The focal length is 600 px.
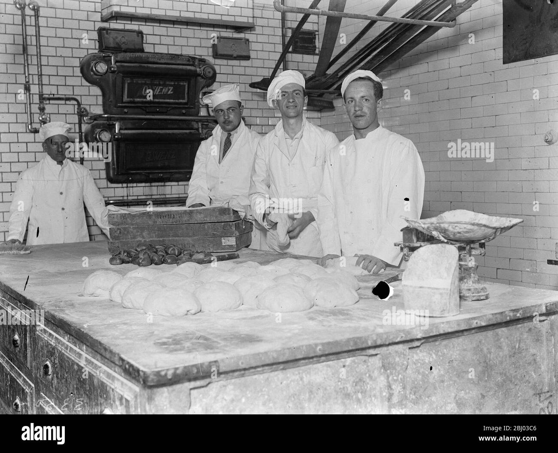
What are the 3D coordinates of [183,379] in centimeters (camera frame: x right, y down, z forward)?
(-25, 40, 159)

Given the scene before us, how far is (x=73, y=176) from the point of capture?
5801mm

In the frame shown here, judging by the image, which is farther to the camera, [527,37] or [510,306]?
[527,37]

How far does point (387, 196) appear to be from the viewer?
3309 mm

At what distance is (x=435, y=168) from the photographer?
18.9 feet

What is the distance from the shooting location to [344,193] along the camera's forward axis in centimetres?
350

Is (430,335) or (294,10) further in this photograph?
(294,10)

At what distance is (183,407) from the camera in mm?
1603

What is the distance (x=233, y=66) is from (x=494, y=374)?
5.55 metres

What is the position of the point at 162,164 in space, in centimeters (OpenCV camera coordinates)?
(-123, -65, 635)

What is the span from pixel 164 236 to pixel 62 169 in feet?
8.03

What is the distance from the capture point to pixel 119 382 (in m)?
1.72

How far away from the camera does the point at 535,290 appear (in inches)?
95.3

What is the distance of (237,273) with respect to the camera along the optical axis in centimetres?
265

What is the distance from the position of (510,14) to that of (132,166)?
379 cm

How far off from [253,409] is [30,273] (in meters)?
2.10

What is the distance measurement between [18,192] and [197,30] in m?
2.68

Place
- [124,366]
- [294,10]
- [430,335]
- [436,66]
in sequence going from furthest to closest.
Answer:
[436,66]
[294,10]
[430,335]
[124,366]

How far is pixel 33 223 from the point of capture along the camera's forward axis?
5711 millimetres

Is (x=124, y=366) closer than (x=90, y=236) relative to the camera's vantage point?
Yes

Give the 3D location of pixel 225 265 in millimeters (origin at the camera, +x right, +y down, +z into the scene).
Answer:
(-269, 196, 3018)

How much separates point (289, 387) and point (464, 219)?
3.12 feet

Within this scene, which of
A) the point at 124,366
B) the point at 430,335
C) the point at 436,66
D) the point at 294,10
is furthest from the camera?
the point at 436,66
